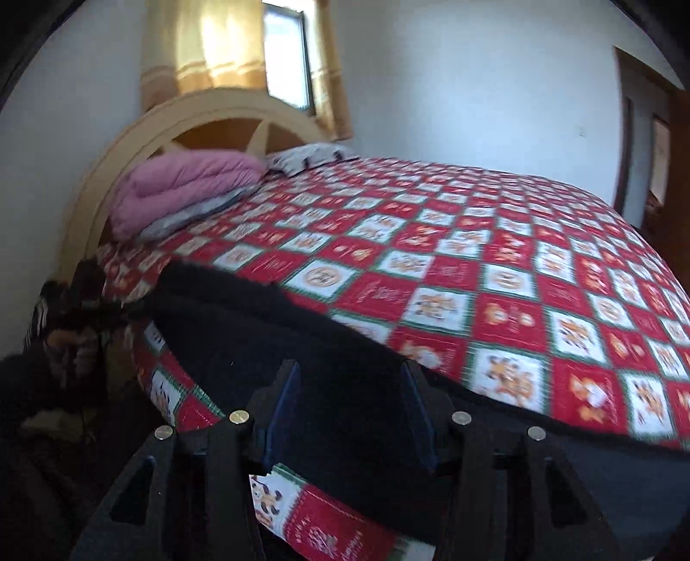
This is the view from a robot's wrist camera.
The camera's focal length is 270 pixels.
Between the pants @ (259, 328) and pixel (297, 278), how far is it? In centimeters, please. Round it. Somewhere around 12 centimeters.
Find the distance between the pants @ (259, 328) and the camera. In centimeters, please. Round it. It's 29 centimeters away.
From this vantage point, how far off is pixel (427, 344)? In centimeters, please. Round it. 27 centimeters from the camera.
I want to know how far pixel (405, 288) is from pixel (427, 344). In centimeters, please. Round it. Looks like 11 centimeters.
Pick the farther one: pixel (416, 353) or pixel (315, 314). Pixel (315, 314), it's more distant.
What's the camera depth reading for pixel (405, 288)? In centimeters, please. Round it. Somewhere near 36 centimeters.
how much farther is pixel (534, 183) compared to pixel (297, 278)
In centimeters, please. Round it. 59 centimeters.
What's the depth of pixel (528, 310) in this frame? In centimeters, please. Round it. It's roughly 28 centimeters from the lens.
